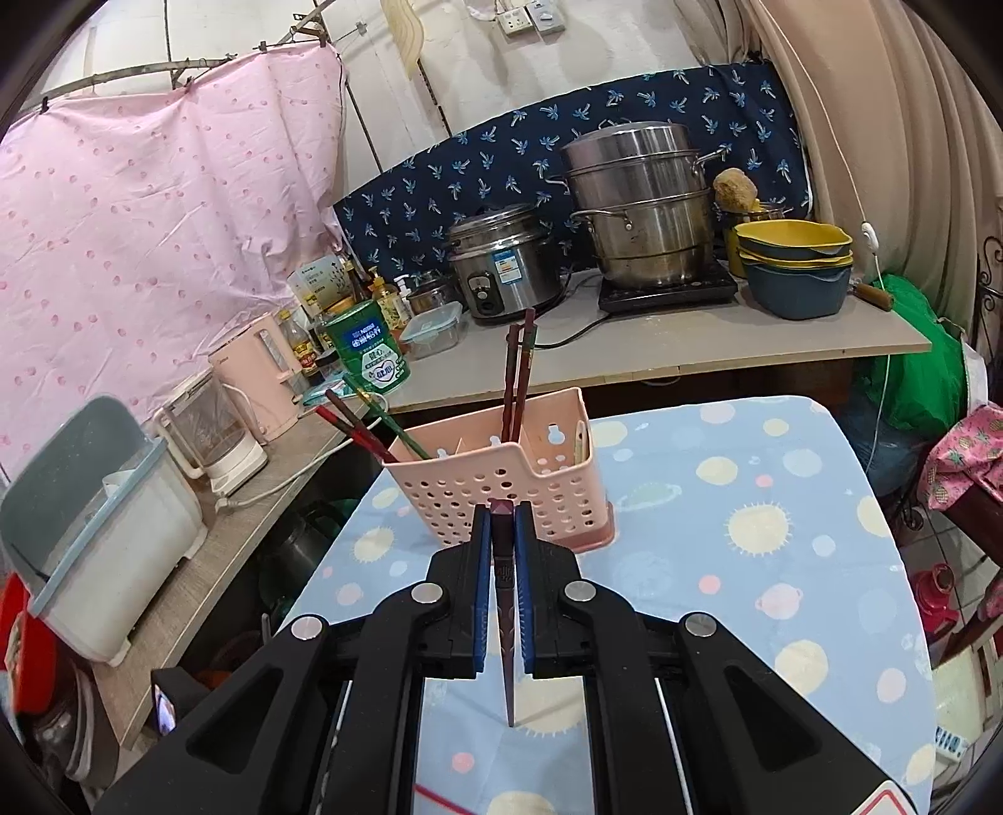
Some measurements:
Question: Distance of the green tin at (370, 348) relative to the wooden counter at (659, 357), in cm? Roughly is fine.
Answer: ~55 cm

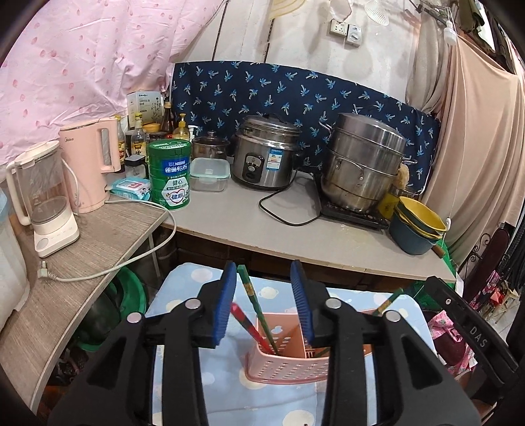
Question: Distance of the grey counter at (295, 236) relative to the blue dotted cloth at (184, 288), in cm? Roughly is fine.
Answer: ~33 cm

